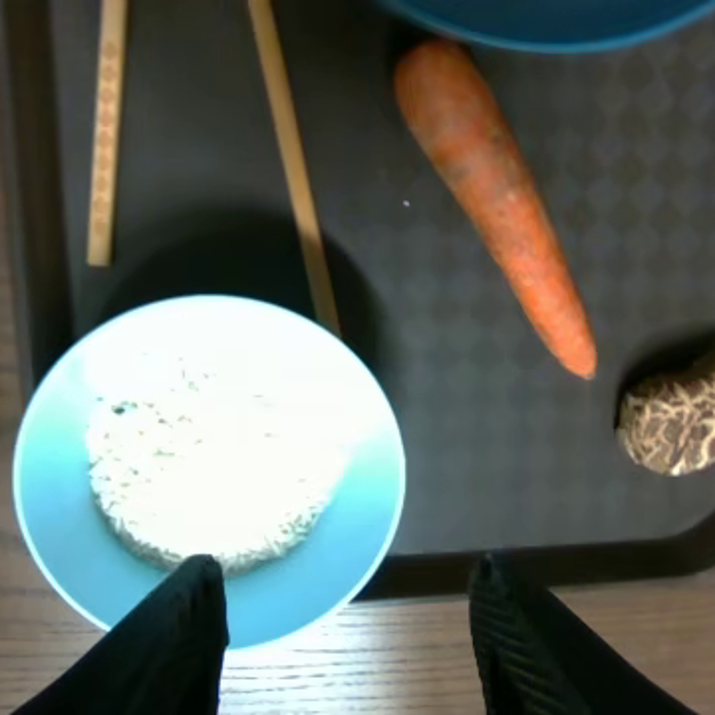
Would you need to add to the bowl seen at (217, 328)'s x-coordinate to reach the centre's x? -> yes
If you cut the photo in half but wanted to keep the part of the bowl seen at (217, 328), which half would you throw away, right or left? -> right
